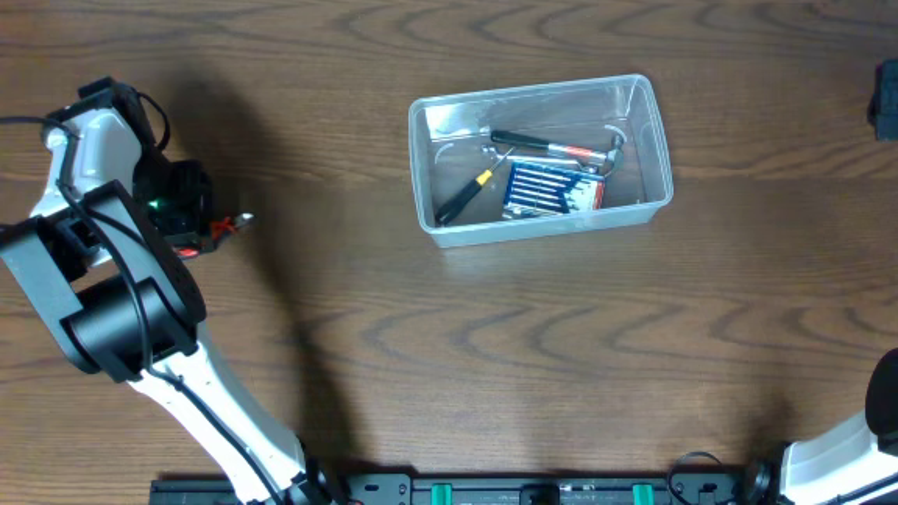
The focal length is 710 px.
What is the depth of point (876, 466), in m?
0.539
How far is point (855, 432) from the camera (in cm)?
56.8
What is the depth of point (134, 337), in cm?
53.4
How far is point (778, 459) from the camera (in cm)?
70.4
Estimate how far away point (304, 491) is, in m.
0.672
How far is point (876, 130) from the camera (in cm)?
61.3
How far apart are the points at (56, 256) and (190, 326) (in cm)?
11.3
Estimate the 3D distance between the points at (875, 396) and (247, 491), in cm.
53.3
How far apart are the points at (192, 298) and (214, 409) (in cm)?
10.3
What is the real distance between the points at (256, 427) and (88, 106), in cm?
34.8
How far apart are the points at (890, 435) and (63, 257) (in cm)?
61.0
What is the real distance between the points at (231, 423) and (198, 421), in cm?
2.7
